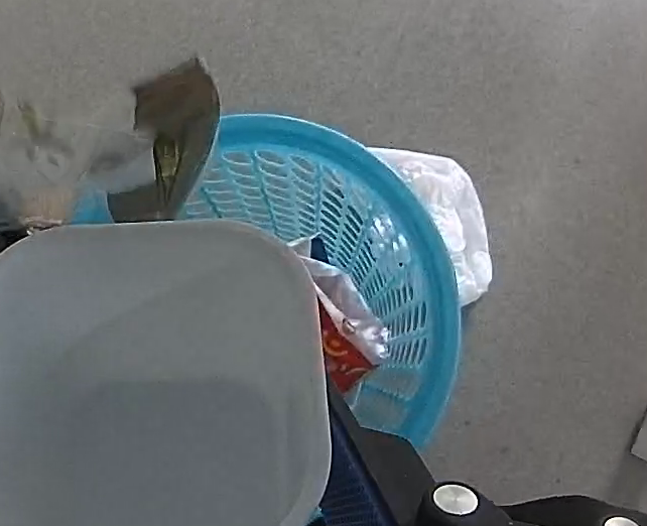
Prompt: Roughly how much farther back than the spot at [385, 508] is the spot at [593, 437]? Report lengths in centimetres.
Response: From the viewpoint, the spot at [593, 437] is farther than the spot at [385, 508] by approximately 40.6cm.

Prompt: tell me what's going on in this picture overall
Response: it's a view down at a grey floor with a round blue plastic basket that has a crumpled silvery and red wrapper in it. a white plastic bag sits behind the basket, and a clear, partly see-through item is at the left. a big pale rounded-corner object up close blocks much of the lower left, with black hardware along the bottom.

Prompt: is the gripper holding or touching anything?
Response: can't tell for sure, a pale rounded object blocks the view

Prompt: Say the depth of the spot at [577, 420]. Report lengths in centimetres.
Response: Along the camera's viewing axis, the spot at [577, 420] is 49.5cm out.

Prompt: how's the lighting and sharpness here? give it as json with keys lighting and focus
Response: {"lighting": "dim and fairly even", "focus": "a bit soft"}

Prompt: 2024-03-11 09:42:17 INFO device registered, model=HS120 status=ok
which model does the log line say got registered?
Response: HS120

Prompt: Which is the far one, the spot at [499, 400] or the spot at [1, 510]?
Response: In this photo, of the spot at [499, 400] and the spot at [1, 510], the more distant one is the spot at [499, 400].

